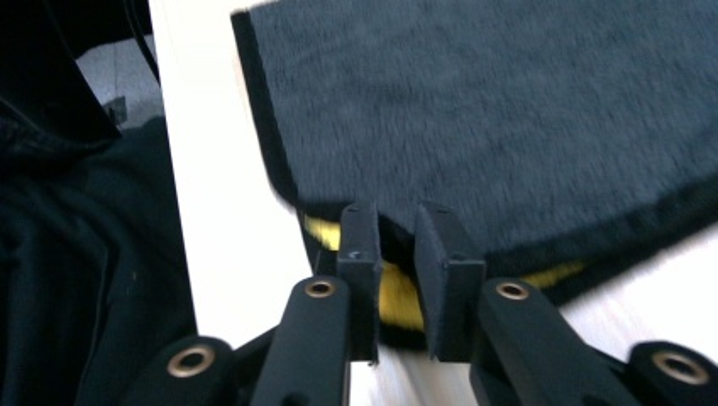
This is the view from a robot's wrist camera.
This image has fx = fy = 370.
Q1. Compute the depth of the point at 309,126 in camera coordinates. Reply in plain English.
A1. The point at 309,126 lies at roughly 16.4 cm from the camera.

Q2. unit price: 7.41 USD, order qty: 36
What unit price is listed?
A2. The listed unit price is 7.41 USD.

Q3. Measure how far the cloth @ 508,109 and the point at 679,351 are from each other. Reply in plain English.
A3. Between the cloth @ 508,109 and the point at 679,351, the distance is 11.2 cm.

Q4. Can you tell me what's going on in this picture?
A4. A black two-finger gripper is at the edge of a folded dark grey cloth with a yellow part showing underneath, on a white table.

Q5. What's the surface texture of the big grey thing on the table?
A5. Soft, fuzzy pile

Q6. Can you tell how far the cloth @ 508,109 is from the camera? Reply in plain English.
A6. Looking through the camera, the cloth @ 508,109 is about 14.9 cm away.

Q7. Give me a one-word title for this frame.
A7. Gripper

